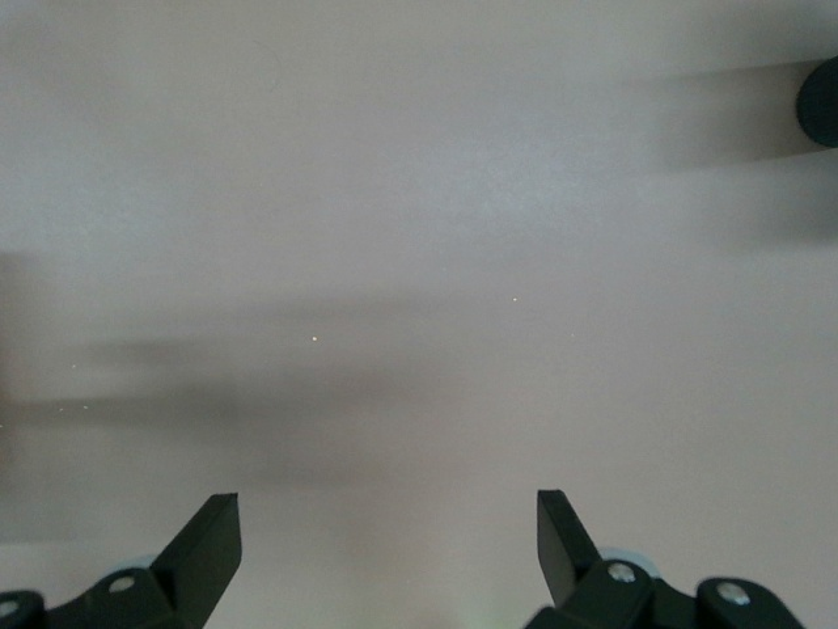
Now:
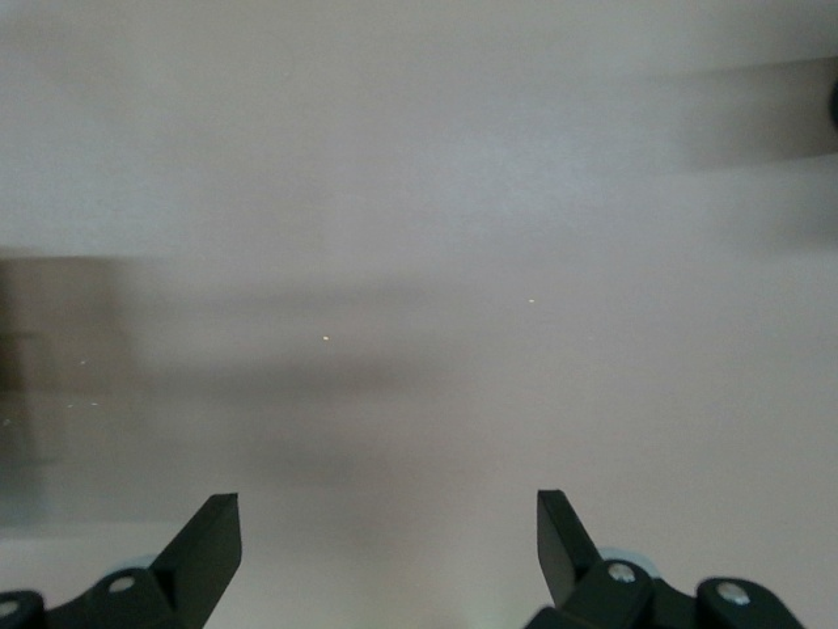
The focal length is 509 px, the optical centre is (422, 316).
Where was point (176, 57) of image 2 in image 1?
[165, 66]
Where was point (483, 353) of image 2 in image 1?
[469, 351]
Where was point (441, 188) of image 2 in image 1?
[426, 190]
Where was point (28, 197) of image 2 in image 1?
[19, 204]
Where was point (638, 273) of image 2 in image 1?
[618, 271]
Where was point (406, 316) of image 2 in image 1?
[393, 316]
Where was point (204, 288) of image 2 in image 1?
[195, 292]
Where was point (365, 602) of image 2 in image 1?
[358, 600]
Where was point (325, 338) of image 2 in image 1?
[314, 339]
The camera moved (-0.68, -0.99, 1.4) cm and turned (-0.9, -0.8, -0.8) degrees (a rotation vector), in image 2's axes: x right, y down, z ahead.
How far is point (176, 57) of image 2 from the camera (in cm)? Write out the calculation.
Match in image 1: (165, 66)
Lens distortion: small
With the camera's turn undone = (165, 66) rotated by (0.9, 0.8, 0.8) degrees = (175, 54)
Parallax in y = 54 - 57 = -3 px, too small to triangulate
Depth: about 55.6 cm
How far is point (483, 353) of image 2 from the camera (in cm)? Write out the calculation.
Match in image 1: (469, 351)
Lens distortion: small
With the camera's turn undone = (469, 351) rotated by (0.9, 0.8, 0.8) degrees = (476, 344)
Parallax in y = 344 - 353 = -9 px, too small to triangulate
Depth: about 60.0 cm
